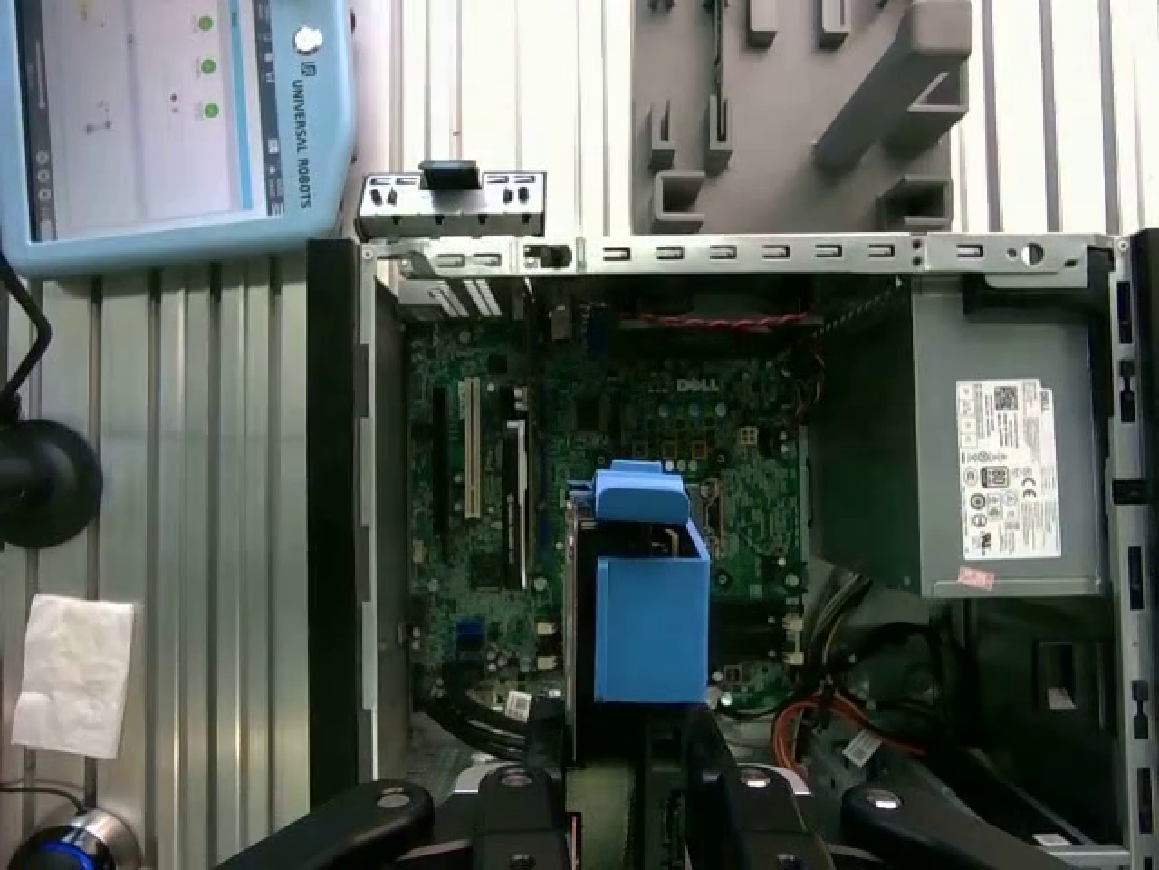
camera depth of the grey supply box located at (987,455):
0.31 m
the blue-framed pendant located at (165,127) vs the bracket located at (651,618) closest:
The bracket
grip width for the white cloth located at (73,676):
0.07 m
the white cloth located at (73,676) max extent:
0.10 m
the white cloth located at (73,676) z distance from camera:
0.45 m
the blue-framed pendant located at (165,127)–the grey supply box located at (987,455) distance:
0.50 m
